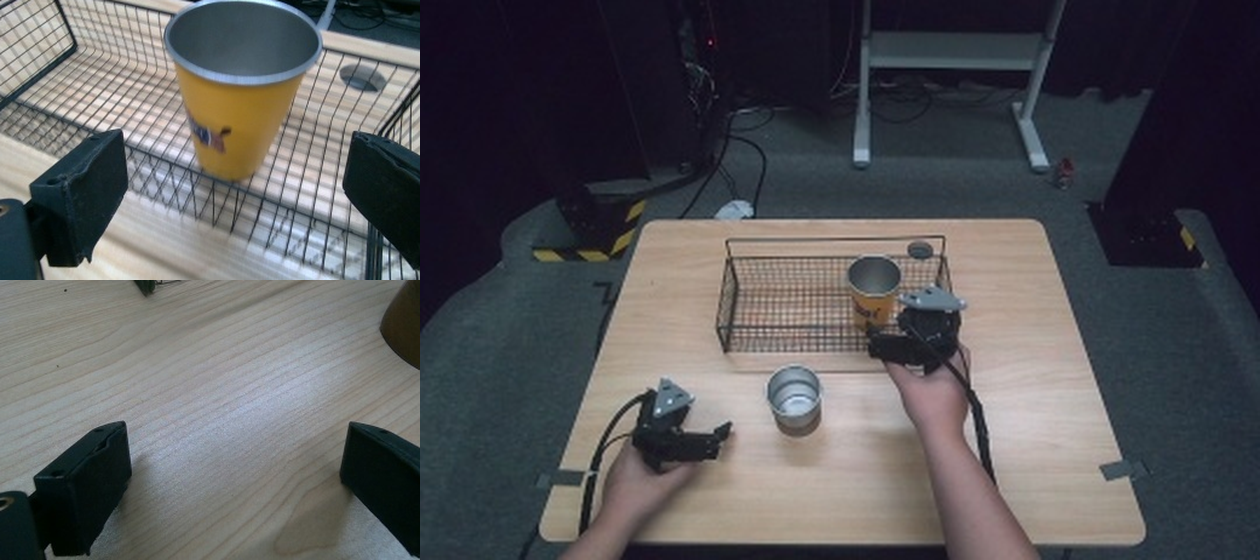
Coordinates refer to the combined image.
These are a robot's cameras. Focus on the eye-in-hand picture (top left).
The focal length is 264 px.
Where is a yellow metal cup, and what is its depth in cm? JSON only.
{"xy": [241, 92], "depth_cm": 12.7}
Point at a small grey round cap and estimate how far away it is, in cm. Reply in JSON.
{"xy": [362, 76], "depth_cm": 29.6}
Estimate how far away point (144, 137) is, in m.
0.244
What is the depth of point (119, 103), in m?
0.273
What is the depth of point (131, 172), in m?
0.222
